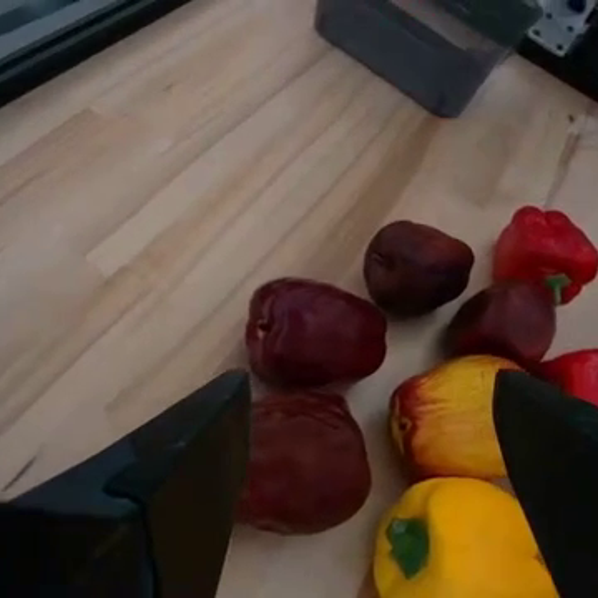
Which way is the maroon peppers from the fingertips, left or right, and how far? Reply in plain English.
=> Measured left/right from the fingertips, the maroon peppers sits 2.0 centimeters to the left.
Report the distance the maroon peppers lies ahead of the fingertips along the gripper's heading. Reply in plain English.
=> The axial distance from the jaws to the maroon peppers is 17.9 centimeters.
